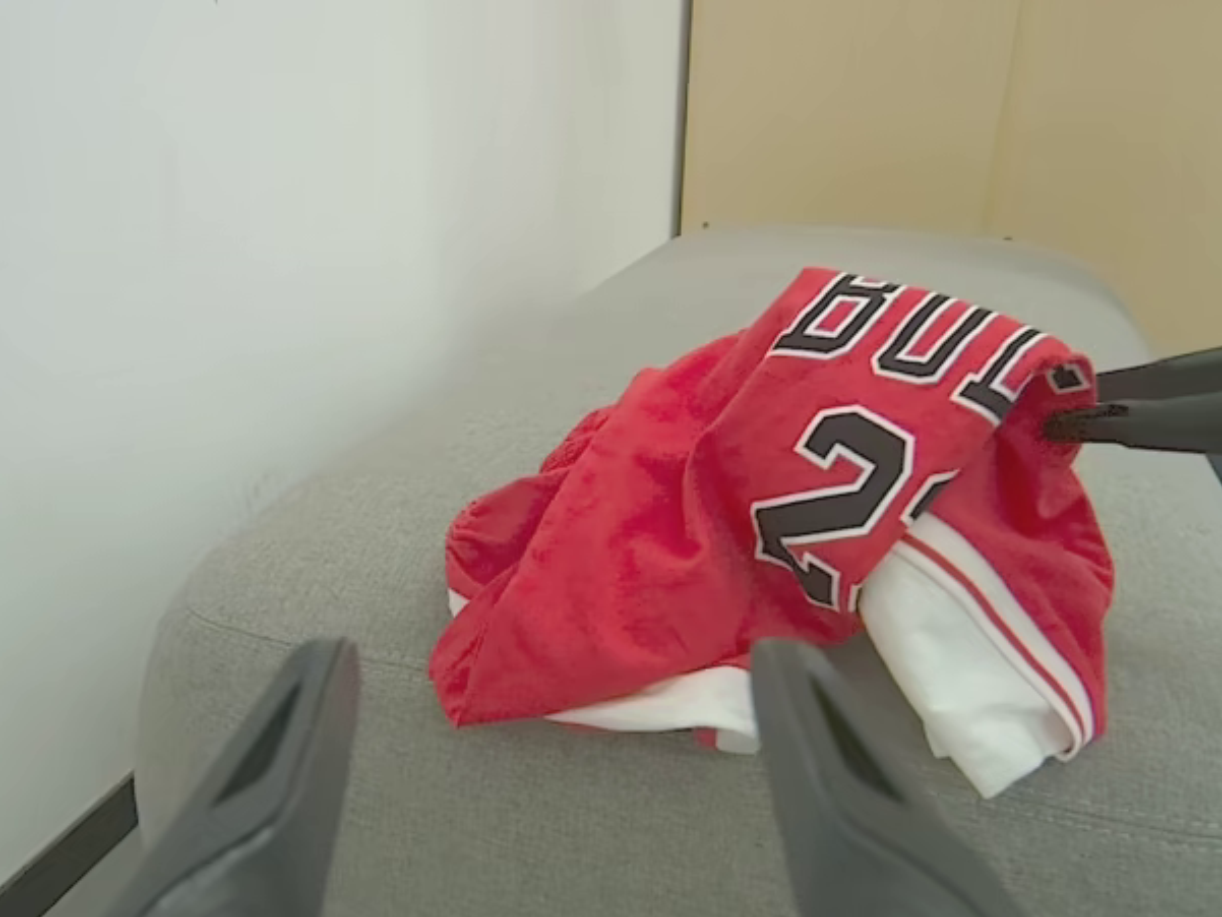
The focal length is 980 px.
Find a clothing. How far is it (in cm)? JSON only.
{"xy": [814, 486], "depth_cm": 35.1}
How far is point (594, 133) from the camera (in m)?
1.556
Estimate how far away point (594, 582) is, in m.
0.374
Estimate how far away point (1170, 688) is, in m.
0.382
